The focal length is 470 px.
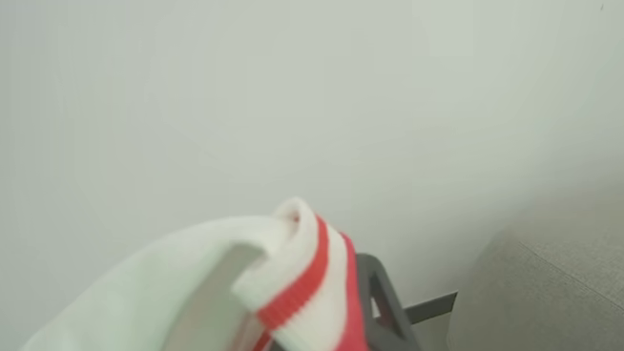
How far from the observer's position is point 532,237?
0.572 metres

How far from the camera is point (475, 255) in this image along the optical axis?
2.978 ft

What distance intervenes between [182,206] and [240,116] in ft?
0.449

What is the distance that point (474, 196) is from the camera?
836 millimetres

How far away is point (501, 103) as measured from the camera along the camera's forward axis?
764 mm

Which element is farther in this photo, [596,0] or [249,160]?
[596,0]

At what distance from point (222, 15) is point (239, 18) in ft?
0.061

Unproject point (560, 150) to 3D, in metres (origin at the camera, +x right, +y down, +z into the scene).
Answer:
(0.485, -0.050, 0.884)

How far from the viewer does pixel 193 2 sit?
1.719 feet

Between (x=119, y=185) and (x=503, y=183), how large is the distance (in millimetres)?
645

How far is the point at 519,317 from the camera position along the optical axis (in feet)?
1.793

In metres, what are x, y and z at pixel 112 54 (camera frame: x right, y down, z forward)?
(-0.207, -0.125, 0.512)

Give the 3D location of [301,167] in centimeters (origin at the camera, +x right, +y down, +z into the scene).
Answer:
(-1.4, -1.0, 66.0)

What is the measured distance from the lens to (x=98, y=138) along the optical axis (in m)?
0.540

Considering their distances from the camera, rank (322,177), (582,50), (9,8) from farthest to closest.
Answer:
(582,50) > (322,177) > (9,8)

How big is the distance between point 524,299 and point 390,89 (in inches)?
13.07

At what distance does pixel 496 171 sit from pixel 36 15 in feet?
2.331

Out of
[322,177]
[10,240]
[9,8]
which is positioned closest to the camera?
[9,8]

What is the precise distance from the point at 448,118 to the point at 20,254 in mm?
604

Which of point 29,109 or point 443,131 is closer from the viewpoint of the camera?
point 29,109

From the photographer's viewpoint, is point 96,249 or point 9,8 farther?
point 96,249

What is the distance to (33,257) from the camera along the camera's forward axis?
56.0 cm

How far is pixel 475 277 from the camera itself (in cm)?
62.8
